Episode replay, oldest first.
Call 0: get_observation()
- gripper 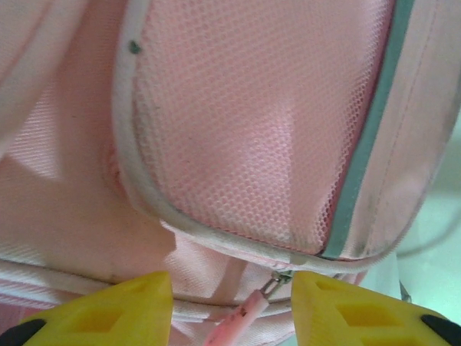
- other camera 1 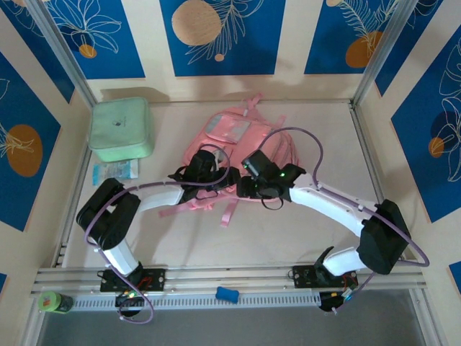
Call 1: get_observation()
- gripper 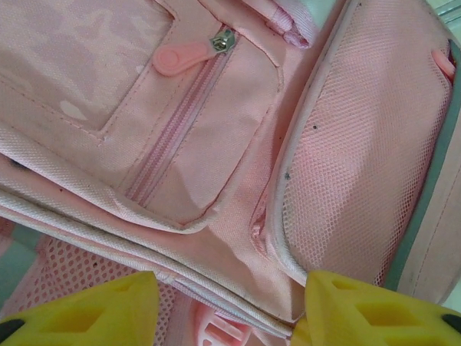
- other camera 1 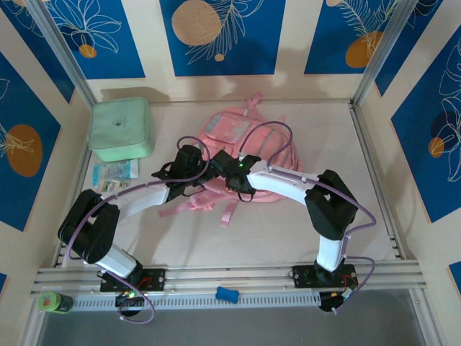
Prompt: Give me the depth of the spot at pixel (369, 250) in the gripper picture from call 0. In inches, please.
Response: 4.8

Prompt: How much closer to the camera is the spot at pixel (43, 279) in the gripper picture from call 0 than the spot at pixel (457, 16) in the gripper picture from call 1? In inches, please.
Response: 20.2

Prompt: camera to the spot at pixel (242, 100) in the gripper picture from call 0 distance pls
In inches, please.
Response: 3.4

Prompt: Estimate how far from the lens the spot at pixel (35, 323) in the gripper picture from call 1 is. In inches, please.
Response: 2.5

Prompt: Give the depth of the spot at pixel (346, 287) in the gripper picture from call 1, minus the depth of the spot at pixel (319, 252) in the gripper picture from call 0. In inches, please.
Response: -1.1

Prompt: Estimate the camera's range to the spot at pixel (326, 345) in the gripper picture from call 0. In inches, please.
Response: 2.5

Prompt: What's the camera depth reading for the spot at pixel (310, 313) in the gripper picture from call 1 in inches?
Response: 3.5

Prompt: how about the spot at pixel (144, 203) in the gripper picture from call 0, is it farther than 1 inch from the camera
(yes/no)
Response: Yes.

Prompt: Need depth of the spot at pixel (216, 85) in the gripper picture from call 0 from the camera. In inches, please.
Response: 3.2

